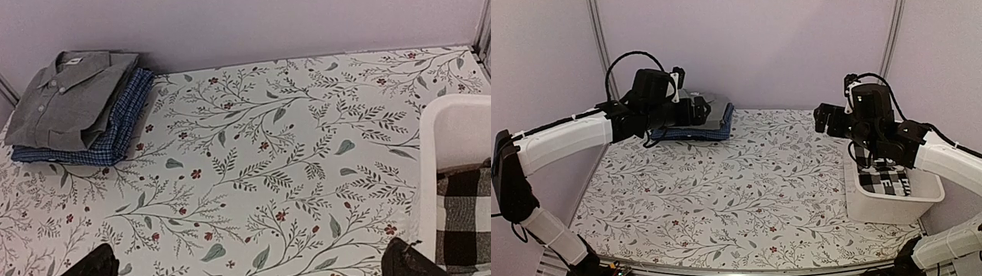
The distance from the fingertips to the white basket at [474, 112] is 25 centimetres.
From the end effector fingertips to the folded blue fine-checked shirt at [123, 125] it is 44 centimetres.
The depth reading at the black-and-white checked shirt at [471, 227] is 24 centimetres.
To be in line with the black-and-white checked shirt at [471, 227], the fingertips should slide 23 centimetres right.
